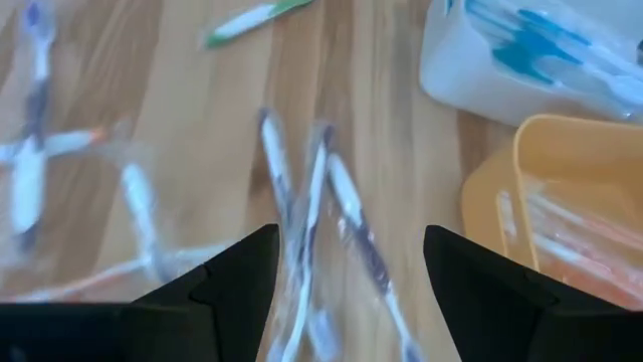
Looking at the image, is the green toothbrush situated on the gripper's left or right?
A. left
B. right
=> A. left
Robot self-check: advance 0.36 metres in gripper direction; still short of the green toothbrush?
A. Yes
B. No
=> B. No
